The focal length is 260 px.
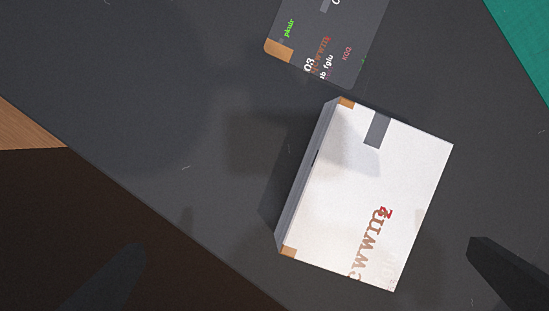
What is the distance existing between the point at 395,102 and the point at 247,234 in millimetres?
113

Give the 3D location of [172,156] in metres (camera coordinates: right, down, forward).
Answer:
(-0.054, 0.001, 0.139)

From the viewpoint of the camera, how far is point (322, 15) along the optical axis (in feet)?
0.461

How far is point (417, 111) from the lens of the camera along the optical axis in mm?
150

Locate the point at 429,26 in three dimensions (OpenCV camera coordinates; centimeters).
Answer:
(8.8, -7.4, 14.8)

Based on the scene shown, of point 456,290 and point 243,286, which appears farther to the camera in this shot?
point 243,286

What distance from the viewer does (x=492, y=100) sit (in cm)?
15.5

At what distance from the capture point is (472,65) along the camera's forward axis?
152mm

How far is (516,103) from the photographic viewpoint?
0.156 m

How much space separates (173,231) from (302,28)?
732 mm

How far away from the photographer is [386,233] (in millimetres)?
125

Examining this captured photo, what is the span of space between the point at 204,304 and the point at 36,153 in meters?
0.523

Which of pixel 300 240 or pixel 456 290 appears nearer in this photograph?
pixel 300 240

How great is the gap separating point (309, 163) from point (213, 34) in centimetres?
8.4

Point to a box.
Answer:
(360, 194)

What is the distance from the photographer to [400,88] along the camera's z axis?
0.148m

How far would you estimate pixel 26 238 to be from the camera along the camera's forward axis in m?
0.407

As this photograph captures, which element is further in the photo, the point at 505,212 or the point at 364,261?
the point at 505,212
